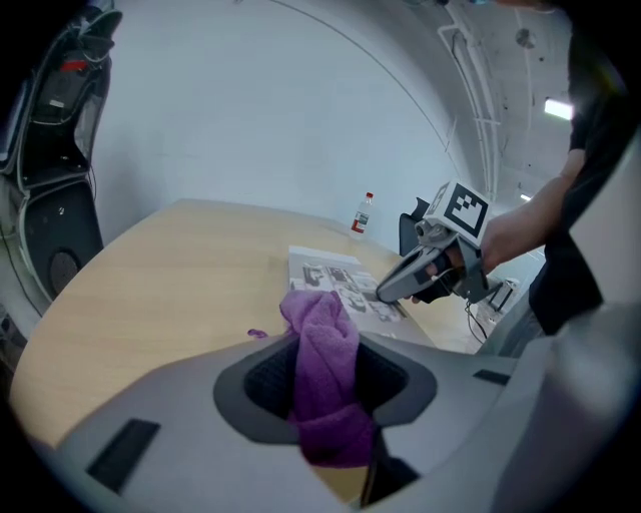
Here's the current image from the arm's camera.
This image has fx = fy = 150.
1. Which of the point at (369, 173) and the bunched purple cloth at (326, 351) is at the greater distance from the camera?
the point at (369, 173)
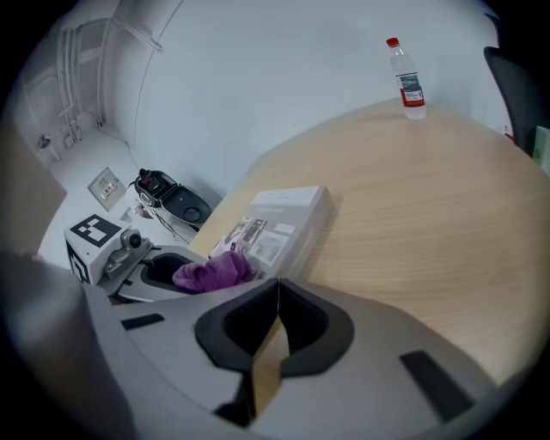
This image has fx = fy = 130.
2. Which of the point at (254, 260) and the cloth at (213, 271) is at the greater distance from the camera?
the point at (254, 260)
